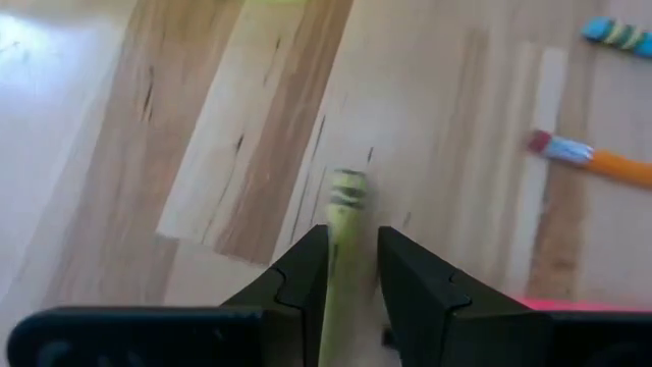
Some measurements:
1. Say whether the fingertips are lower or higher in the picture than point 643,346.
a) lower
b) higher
b
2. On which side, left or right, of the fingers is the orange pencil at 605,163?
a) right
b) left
a
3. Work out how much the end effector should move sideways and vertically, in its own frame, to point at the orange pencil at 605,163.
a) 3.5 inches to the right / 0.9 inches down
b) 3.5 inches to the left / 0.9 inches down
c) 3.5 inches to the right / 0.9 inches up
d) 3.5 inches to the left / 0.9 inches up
c
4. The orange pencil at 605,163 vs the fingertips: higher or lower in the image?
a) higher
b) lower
a
